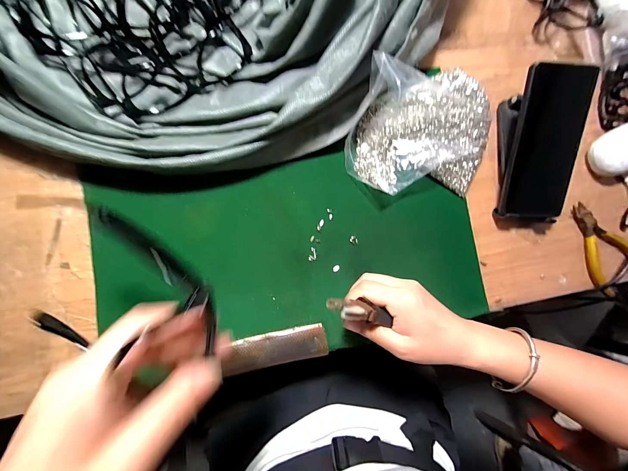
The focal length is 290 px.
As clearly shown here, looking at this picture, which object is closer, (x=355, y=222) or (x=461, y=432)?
(x=355, y=222)

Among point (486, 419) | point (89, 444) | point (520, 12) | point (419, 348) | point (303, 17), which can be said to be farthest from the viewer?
point (486, 419)

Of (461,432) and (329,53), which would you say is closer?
(329,53)

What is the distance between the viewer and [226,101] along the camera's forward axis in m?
0.310

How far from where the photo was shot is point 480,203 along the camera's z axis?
0.364 meters

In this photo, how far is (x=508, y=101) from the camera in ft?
1.203

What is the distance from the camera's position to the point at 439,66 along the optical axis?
0.371 m

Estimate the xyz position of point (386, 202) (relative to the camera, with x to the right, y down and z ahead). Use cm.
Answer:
(8.5, -3.8, 34.2)

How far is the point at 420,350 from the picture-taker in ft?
0.797

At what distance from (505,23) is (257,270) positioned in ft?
1.485

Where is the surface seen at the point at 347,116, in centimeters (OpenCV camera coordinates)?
(3.7, -13.2, 32.5)

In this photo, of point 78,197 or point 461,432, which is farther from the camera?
point 461,432

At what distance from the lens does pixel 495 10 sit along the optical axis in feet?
1.268

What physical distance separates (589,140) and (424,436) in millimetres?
431

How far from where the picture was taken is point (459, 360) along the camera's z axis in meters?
0.243

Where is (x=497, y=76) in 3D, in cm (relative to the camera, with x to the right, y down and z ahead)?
(23.8, -20.6, 37.7)

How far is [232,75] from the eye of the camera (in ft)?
1.057

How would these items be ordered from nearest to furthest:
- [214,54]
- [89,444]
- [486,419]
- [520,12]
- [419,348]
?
[89,444] → [419,348] → [214,54] → [520,12] → [486,419]

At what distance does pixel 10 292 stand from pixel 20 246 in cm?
4.5

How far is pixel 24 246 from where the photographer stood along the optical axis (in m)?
0.291

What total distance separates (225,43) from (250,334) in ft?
1.059

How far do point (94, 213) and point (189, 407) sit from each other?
0.817ft

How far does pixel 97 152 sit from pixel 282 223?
0.613 feet
